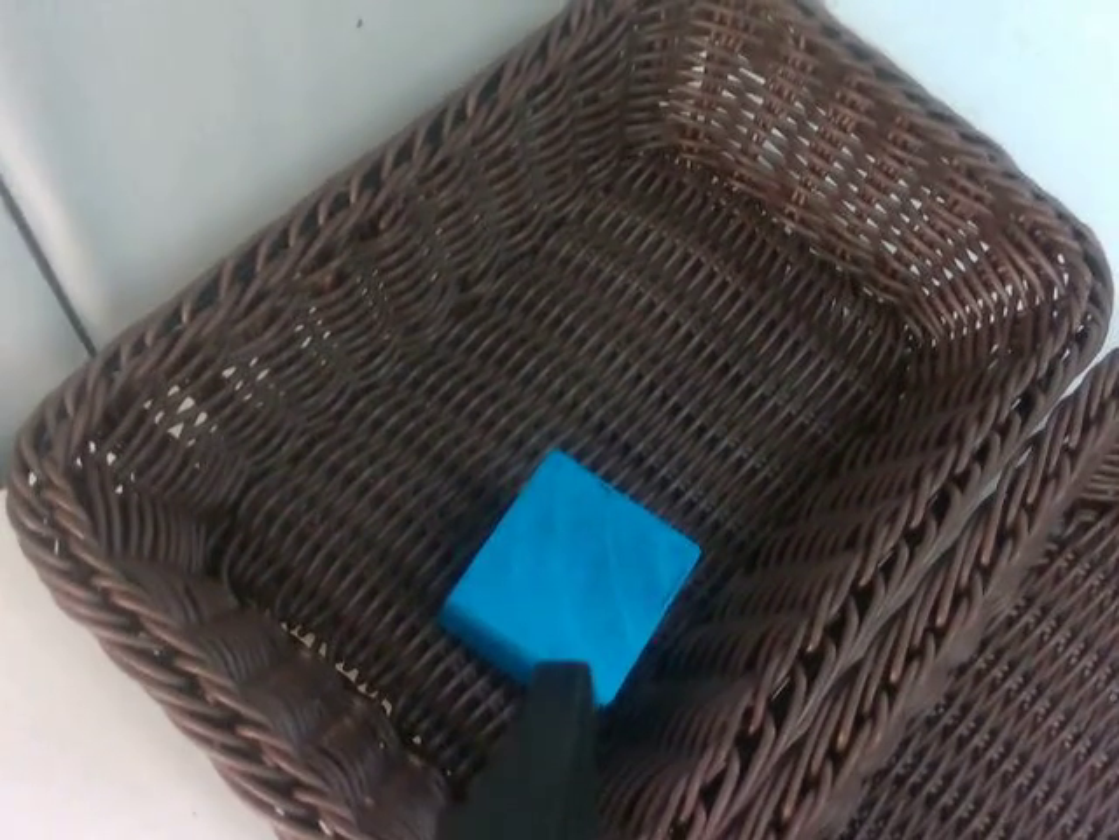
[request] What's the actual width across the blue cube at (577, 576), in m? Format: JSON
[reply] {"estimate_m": 0.048}
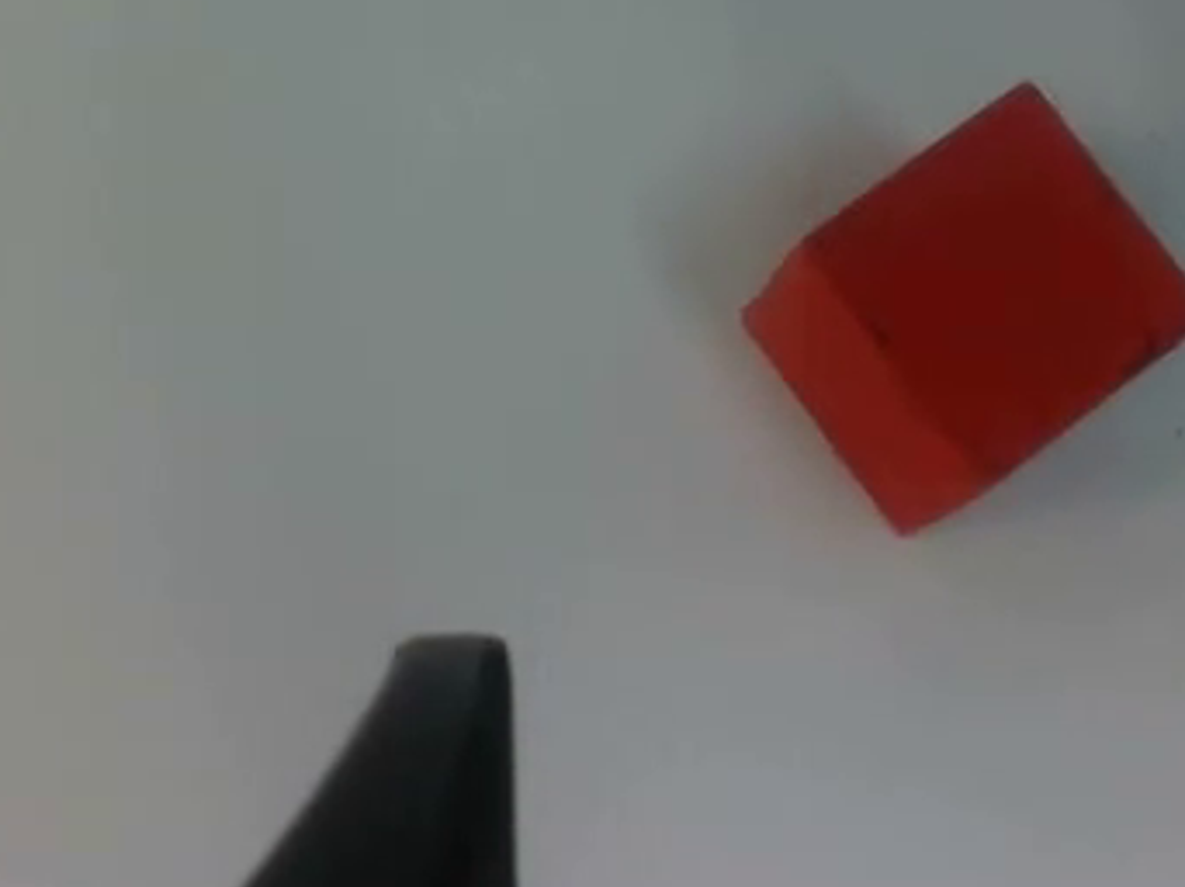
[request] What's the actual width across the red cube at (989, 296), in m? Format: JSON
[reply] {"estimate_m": 0.064}
